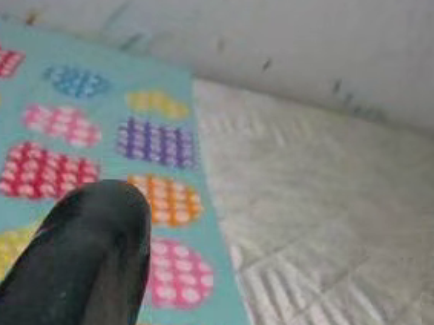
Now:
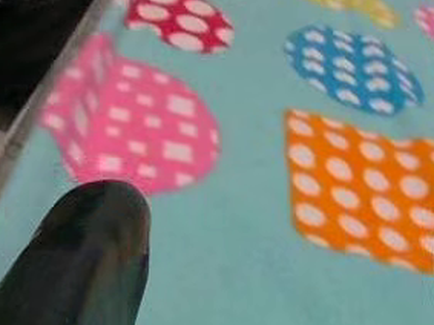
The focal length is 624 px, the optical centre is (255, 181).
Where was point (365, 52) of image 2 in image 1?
out of view
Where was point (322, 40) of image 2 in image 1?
out of view
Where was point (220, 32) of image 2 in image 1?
out of view
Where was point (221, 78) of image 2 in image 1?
out of view
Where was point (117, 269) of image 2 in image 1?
on the gripper
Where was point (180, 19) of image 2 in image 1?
out of view
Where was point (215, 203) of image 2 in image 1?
out of view
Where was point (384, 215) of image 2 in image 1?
out of view
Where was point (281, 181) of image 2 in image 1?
out of view
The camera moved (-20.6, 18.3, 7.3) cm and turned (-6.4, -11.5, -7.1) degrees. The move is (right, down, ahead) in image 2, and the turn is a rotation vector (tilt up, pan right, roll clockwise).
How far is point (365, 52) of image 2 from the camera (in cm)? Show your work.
In image 1: out of view, so can't triangulate
Depth by eye ≈ 57.9 cm
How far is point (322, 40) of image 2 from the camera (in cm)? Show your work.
In image 1: out of view, so can't triangulate
Depth by eye ≈ 57.0 cm
